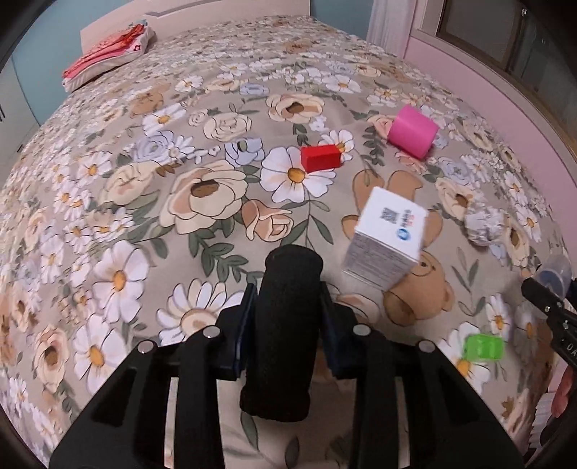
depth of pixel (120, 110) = 32.2 cm
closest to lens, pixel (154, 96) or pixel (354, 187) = pixel (354, 187)
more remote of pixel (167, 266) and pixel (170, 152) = pixel (170, 152)
